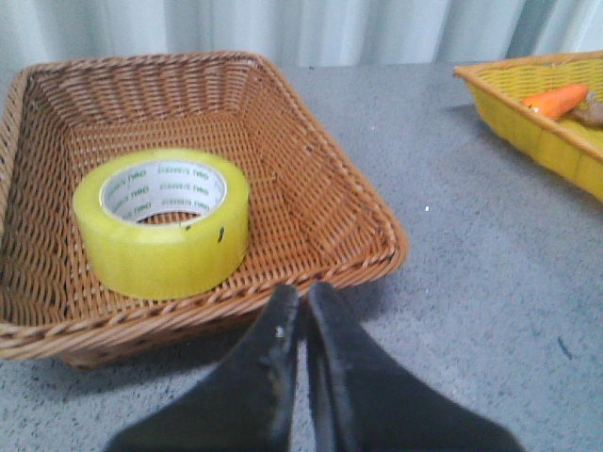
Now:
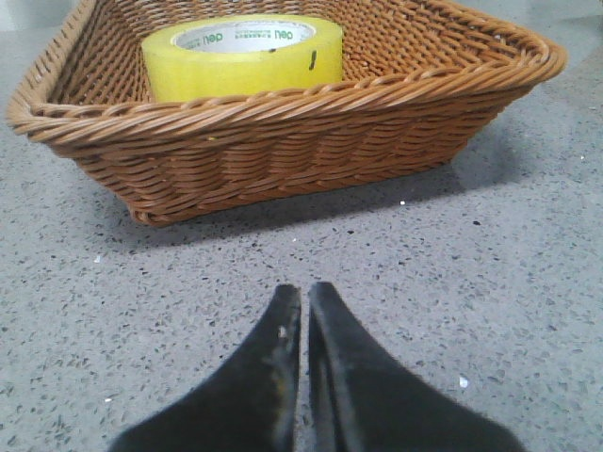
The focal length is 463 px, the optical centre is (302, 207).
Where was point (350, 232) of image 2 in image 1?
hidden
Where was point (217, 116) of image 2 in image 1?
[141, 330]
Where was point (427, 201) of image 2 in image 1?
hidden
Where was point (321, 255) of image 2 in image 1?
hidden
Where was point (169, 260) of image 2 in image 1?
[96, 409]
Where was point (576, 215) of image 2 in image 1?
[409, 357]
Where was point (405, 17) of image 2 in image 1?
[306, 148]
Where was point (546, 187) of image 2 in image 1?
[395, 326]
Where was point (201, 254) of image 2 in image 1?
[123, 402]
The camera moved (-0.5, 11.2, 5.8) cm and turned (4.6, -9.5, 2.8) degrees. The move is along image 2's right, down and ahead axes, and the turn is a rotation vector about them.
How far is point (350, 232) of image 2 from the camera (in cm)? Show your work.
In image 1: hidden, so can't triangulate
Depth ≈ 21.5 cm
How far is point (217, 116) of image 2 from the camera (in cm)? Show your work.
In image 1: (141, 330)
Lens distortion: small
Without the rotation = (141, 330) rotated by (-4.6, 9.5, -2.8) degrees = (227, 371)
Disparity in y = 371 - 116 = 255 px
Pixels from centre = 371 - 207 = 164 px
Depth = (focal length · move down - pixels from centre · move ahead) / disparity = (463 · 11.2 - 164 · 5.8) / 255 = (5185.6 - 951.2) / 255 = 4234.4 / 255 = 16.6 cm
